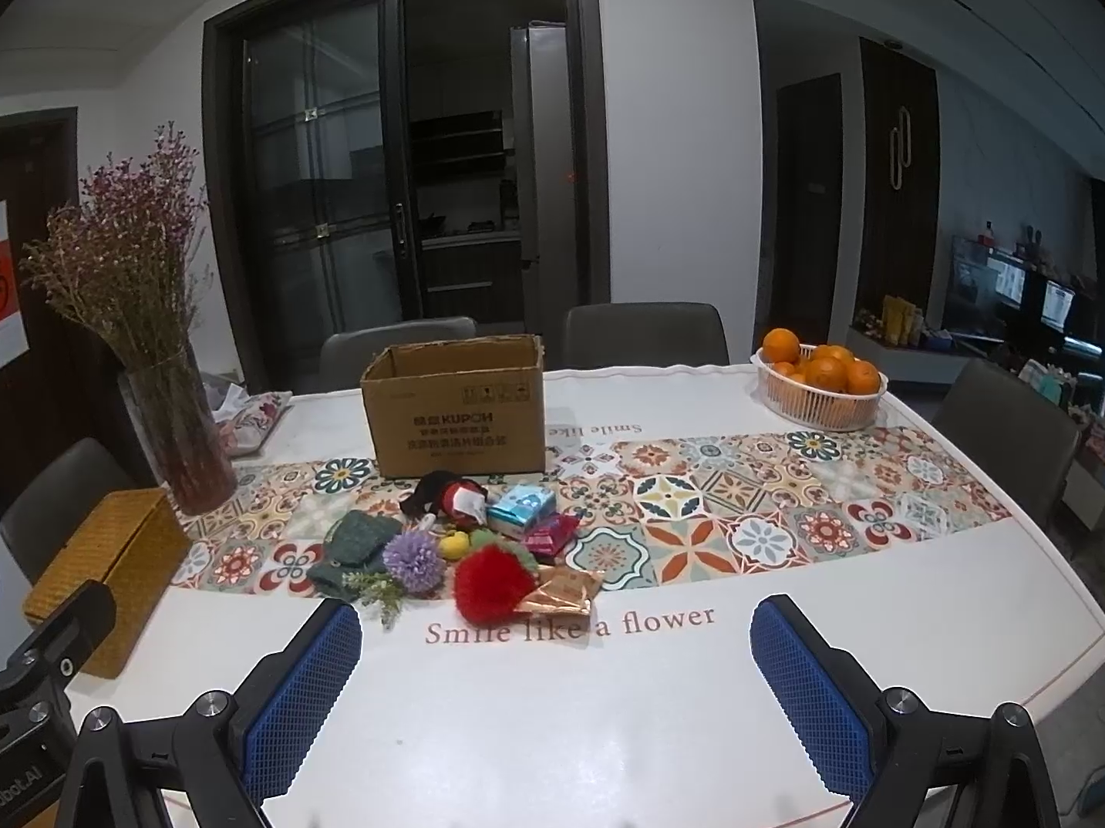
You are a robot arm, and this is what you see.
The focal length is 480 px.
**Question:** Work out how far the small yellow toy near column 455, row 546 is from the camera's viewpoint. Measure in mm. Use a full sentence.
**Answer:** The small yellow toy near column 455, row 546 is at a depth of 489 millimetres.

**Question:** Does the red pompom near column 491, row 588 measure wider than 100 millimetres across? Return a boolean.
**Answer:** false

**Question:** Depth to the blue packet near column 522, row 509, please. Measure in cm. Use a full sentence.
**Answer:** Looking through the camera, the blue packet near column 522, row 509 is about 53.0 centimetres away.

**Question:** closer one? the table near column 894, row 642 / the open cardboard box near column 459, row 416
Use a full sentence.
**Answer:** Checking the table near column 894, row 642 against the open cardboard box near column 459, row 416, the one with less depth is the table.

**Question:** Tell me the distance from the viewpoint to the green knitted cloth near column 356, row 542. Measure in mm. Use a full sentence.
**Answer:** The green knitted cloth near column 356, row 542 sits 485 millimetres from the camera.

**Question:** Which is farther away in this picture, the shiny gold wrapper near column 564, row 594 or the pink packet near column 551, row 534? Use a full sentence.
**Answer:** Between the shiny gold wrapper near column 564, row 594 and the pink packet near column 551, row 534, the more distant from the lens is the pink packet.

